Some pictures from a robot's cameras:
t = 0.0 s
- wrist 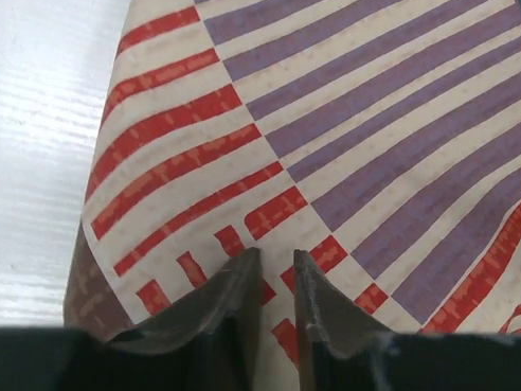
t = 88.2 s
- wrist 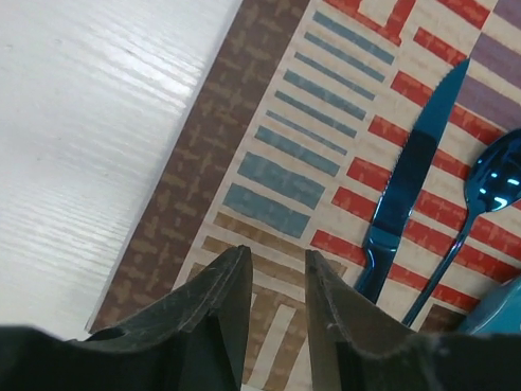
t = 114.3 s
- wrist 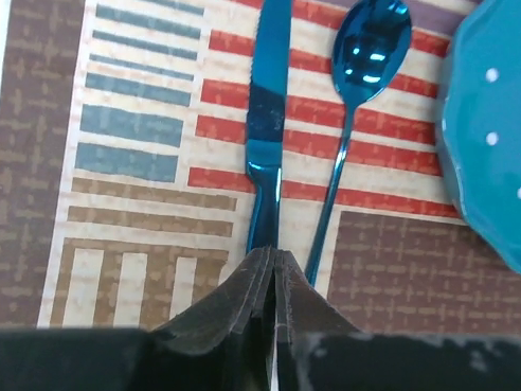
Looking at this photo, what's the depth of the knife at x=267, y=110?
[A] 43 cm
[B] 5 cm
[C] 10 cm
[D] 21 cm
D
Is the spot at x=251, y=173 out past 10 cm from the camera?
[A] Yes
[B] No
A
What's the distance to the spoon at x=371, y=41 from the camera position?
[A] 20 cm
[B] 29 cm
A
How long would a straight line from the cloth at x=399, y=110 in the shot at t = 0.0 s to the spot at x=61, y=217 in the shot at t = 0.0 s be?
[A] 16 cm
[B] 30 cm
A
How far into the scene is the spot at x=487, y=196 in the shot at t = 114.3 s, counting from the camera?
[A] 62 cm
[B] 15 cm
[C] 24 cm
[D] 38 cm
C
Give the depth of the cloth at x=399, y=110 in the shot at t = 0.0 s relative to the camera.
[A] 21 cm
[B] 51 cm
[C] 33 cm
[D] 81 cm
A
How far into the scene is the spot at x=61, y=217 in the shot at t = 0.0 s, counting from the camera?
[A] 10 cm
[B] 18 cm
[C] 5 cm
B
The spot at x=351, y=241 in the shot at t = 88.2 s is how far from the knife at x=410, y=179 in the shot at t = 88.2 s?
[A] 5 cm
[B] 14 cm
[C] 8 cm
A
